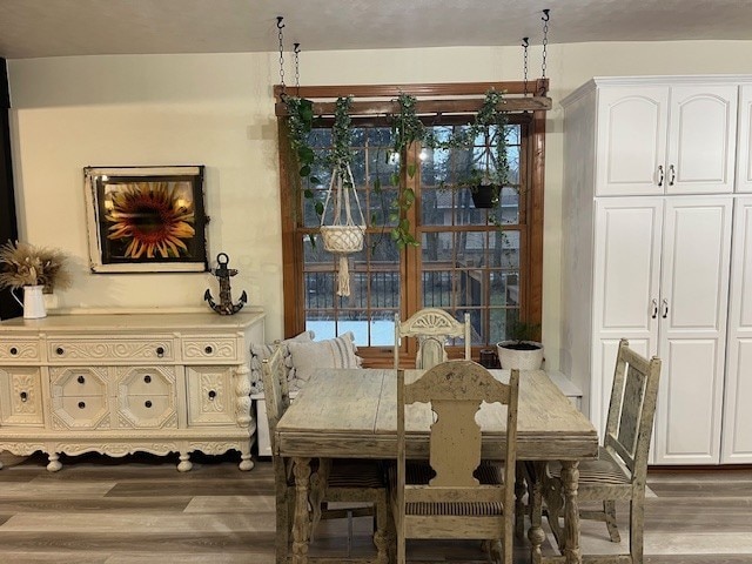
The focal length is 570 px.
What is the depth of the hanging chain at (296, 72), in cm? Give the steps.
Endpoints: (298, 42), (296, 95)
True size ≈ 36.1 cm
Size in pixels = √((298 - 296)² + (95 - 42)²) = 53 px
Distance = focal length · true size / size in pixels = 570 · 36.1 / 53 = 388.2 cm
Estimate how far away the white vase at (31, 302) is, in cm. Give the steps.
Endpoints: (12, 295), (44, 295)
True size ≈ 21.1 cm
Size in pixels = 44 - 12 = 32 px
Distance = focal length · true size / size in pixels = 570 · 21.1 / 32 = 375.8 cm
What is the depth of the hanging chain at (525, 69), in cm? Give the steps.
Endpoints: (525, 36), (525, 94)
True size ≈ 38.7 cm
Size in pixels = 94 - 36 = 58 px
Distance = focal length · true size / size in pixels = 570 · 38.7 / 58 = 380.3 cm
